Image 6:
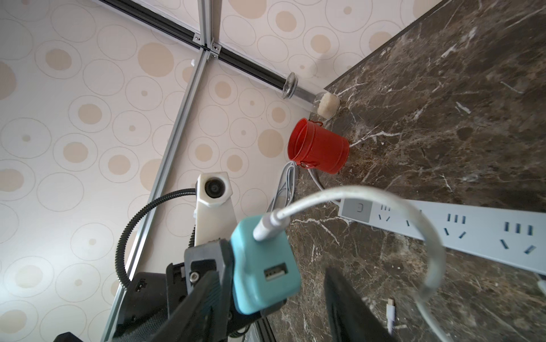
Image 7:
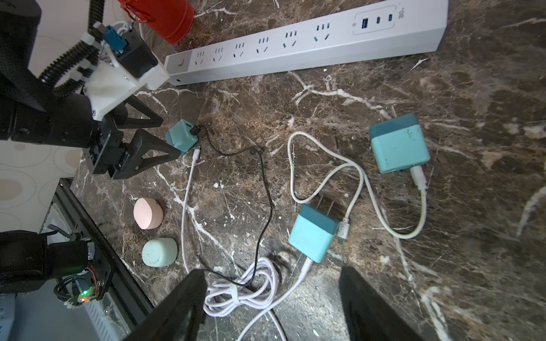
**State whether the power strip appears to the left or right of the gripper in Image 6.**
right

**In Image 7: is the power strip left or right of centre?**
right

